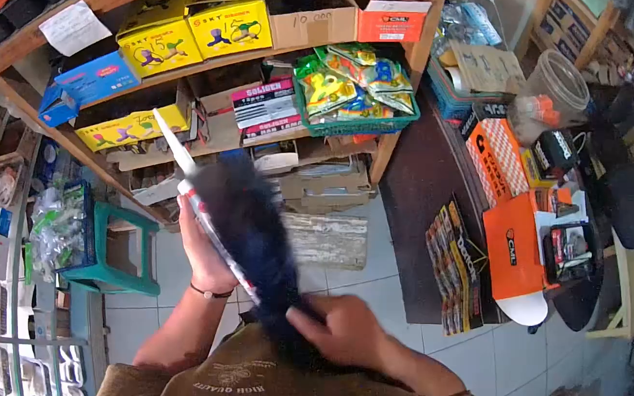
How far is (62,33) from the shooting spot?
317 mm

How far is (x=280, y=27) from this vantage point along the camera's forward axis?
0.53 meters

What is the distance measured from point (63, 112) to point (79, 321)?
1027mm

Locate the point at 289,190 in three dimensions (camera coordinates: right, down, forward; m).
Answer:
(-0.113, -0.029, 1.208)

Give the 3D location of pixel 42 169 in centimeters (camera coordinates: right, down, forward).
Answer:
(-127.7, -14.0, 96.2)

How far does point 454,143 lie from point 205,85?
0.70m

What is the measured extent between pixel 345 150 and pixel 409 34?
567 mm

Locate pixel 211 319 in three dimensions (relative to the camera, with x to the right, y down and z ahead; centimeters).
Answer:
(-12.3, 15.0, 32.7)

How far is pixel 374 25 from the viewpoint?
1.783ft

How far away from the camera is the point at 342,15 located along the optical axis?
52.6 centimetres

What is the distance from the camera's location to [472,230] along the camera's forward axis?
0.69 m

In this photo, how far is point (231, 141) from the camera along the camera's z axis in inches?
31.32

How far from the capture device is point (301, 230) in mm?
1160

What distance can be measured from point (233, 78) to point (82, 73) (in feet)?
1.55

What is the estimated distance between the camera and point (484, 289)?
607mm

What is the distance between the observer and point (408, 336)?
1.30 meters
